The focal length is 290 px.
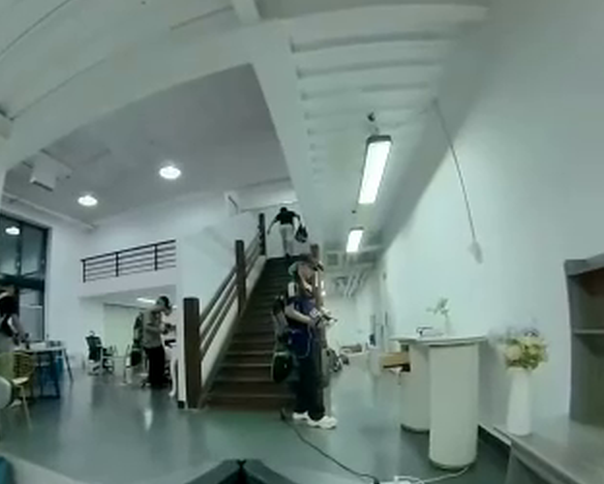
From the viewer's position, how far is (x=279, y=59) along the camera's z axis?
1658 millimetres

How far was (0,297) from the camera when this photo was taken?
1676 mm

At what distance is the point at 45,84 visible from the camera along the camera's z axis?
1488 millimetres

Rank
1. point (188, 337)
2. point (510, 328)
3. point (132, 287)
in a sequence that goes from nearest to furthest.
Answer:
point (510, 328) < point (188, 337) < point (132, 287)

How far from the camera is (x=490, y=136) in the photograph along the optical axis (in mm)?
1647

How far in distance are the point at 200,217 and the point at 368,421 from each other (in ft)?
15.686

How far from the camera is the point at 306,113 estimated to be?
2.446 m

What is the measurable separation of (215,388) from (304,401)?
3.866ft

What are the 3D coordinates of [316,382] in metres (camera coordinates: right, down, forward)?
(0.162, 1.221, 2.386)

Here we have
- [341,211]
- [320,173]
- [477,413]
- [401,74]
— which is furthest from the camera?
[341,211]

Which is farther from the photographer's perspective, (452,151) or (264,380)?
(264,380)

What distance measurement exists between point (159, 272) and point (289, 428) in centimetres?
432.1

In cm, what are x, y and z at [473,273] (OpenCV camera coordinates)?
(123.3, 18.0, 202.0)

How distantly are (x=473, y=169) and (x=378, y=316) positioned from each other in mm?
3553

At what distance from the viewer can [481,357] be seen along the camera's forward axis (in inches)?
71.74

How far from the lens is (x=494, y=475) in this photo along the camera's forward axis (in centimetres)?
111.3

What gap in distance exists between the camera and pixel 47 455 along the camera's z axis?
112.3cm

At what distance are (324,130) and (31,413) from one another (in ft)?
13.680

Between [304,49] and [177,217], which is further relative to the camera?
[177,217]

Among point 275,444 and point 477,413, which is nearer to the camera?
point 477,413

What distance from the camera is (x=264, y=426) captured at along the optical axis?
2137 mm

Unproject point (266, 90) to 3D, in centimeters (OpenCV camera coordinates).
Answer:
(-20.1, -99.0, 186.6)

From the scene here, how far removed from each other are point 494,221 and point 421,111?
127.2 cm
